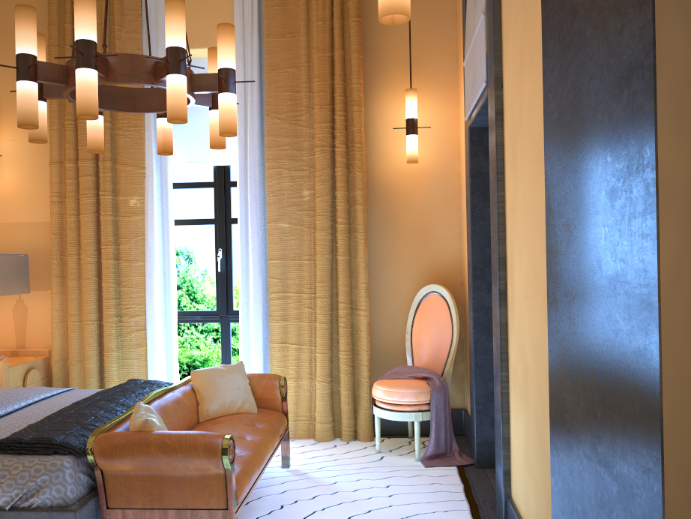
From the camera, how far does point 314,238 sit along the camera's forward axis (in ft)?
16.3

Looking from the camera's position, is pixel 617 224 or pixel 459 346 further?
pixel 459 346

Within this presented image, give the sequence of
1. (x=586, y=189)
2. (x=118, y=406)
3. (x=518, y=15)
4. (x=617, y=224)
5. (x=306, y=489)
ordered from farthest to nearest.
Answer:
(x=306, y=489) > (x=118, y=406) > (x=518, y=15) > (x=586, y=189) > (x=617, y=224)

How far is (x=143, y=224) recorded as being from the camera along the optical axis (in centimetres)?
504

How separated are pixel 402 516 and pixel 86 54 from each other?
2.65 metres

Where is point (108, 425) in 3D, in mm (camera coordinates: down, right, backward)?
(747, -1067, -2980)

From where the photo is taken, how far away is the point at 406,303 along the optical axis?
5.05 metres

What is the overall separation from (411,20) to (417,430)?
118 inches

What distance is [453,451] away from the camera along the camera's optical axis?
4.45 m

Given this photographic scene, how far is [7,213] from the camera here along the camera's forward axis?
5269mm

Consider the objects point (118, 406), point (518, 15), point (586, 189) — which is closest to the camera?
point (586, 189)

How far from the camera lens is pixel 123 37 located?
16.5 ft

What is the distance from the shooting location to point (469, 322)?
437 cm

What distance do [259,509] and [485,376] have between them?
1613mm

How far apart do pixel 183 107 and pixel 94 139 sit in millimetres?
960

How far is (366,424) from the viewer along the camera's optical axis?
4839 millimetres

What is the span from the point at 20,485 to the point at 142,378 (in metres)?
2.35

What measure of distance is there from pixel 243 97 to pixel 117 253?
5.00ft

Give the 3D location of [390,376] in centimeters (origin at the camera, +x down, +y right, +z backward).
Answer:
(81, 31, -463)

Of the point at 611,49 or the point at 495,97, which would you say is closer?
the point at 611,49

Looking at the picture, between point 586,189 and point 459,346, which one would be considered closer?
point 586,189

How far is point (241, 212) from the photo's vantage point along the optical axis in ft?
16.5

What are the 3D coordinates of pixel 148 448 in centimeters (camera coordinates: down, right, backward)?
(79, -83, -277)
